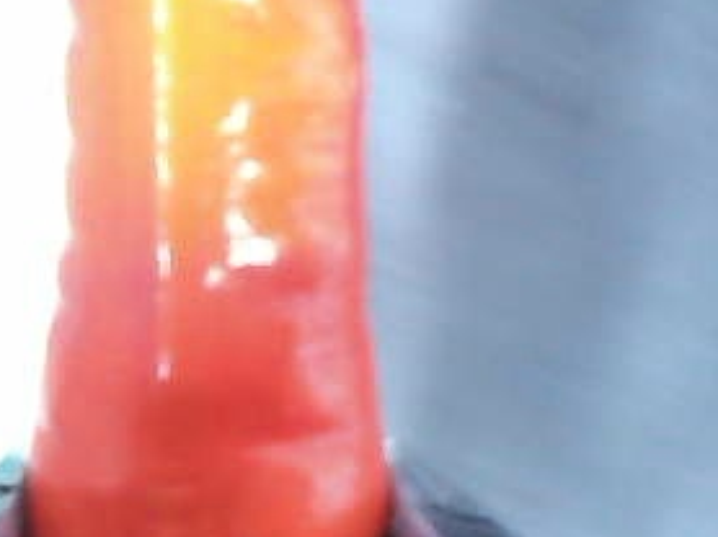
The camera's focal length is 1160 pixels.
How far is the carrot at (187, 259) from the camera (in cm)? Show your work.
Real size ≈ 3.0 cm
Edges: (65, 259), (365, 259)
Size in pixels = 365 − 65 = 300 px
Distance from the camera = focal length × real size ÷ size in pixels = 1160 × 3.0 ÷ 300 = 11.6 cm
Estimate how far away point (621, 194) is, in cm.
22.3
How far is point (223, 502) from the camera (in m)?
0.106
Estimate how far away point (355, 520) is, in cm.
11.1
